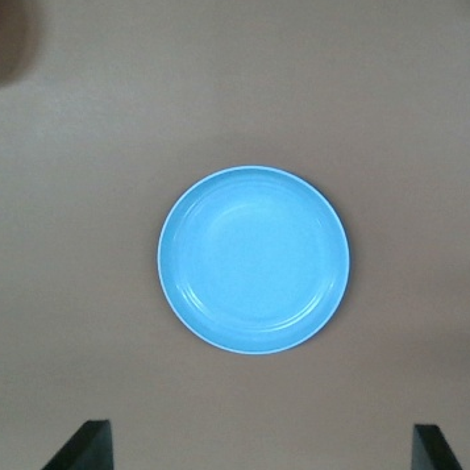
Edge to edge, the blue plate spans 20.0 cm.
Along the camera's viewing axis, the blue plate is 54.7 cm out.
